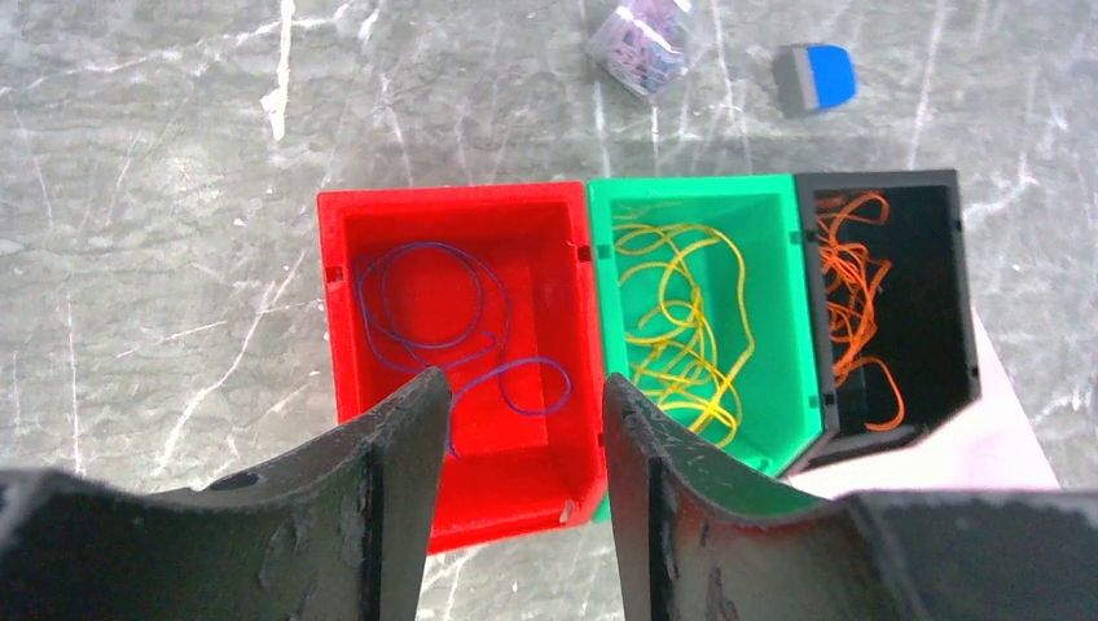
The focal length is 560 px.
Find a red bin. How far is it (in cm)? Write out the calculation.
Pixel: (389, 221)
Opposite edges: (450, 188), (483, 542)
Size in pixels = √((483 - 450)² + (542 - 188)²) = 356 px
Real size ≈ 17.5 cm
Depth = focal length · real size / size in pixels = 560 · 17.5 / 356 = 27.5 cm
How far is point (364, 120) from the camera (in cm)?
31.3
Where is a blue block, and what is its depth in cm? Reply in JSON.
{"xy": [816, 74], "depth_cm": 37.7}
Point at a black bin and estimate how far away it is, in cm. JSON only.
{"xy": [939, 246], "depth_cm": 34.0}
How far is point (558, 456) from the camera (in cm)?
31.6
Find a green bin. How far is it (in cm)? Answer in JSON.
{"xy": [765, 214], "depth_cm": 30.8}
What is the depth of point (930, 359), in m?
0.35
